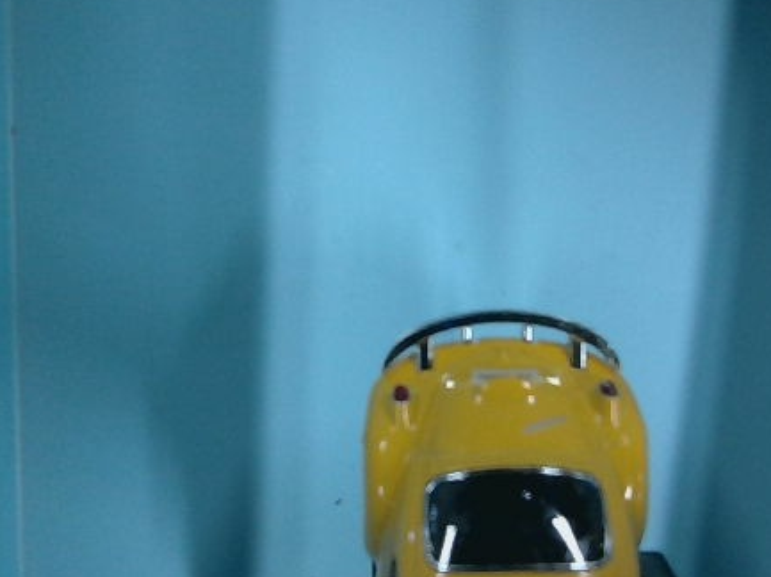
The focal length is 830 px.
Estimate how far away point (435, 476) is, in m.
0.128
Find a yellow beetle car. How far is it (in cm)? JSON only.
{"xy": [504, 435], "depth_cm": 13.3}
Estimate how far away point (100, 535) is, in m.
0.202
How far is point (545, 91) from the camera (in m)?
0.183
